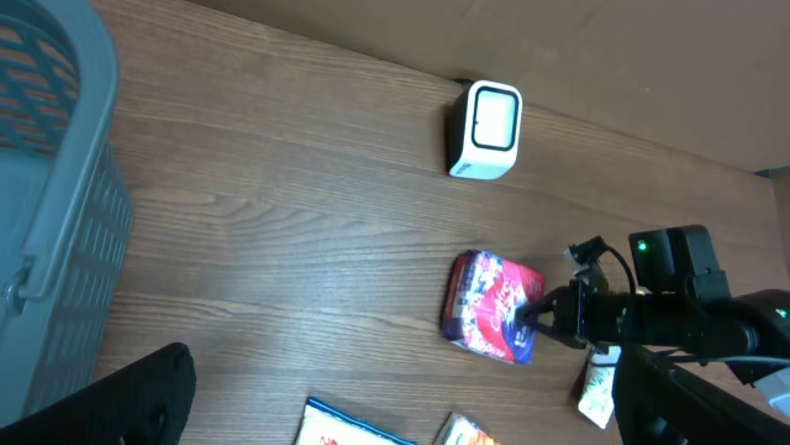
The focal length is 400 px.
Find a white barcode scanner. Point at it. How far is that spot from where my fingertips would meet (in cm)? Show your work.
Where the fingertips would meet: pixel (393, 365), depth ~ 9.5 cm
White barcode scanner: pixel (484, 119), depth ~ 55.4 cm
Forward = object depth - fingertip depth = 55.4 - 9.5 = 45.9 cm
Right of the fingertips ~ 12.2 cm
Down from the fingertips ~ -17.8 cm
Total distance = sqrt(forward**2 + right**2 + down**2) = sqrt(45.9**2 + 12.2**2 + (-17.8)**2) = 50.7 cm
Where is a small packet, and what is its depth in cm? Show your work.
Position in the image: (495, 286)
Opposite edges: (482, 353), (504, 260)
Span in pixels = sqrt((504 - 482)**2 + (353 - 260)**2) = 96 px
Actual span ~ 12.8 cm
Depth = focal length * actual span / span in pixels = 400 * 12.8 / 96 = 53.3 cm
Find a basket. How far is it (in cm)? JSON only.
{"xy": [64, 193], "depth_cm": 20.1}
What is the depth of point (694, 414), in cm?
6.7
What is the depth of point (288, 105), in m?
0.535
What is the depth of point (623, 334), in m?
0.431
